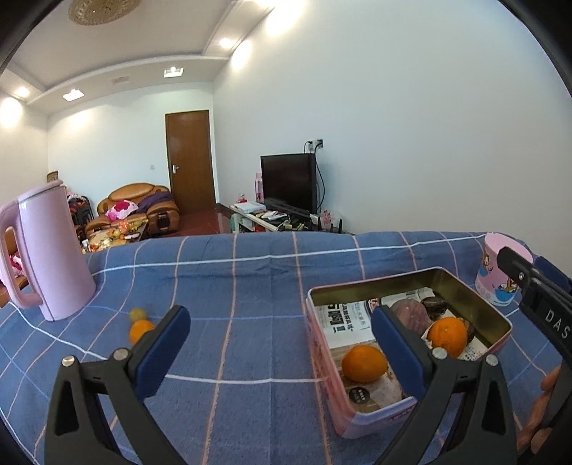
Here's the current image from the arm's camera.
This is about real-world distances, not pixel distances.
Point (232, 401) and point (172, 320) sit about 4 inches from each other.
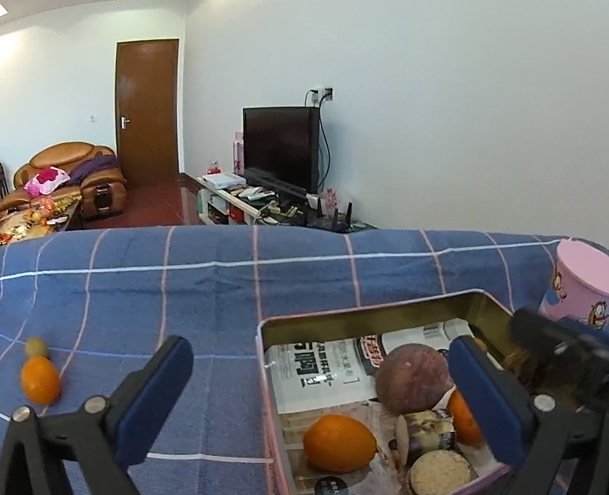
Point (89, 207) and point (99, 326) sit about 118 inches from each other.
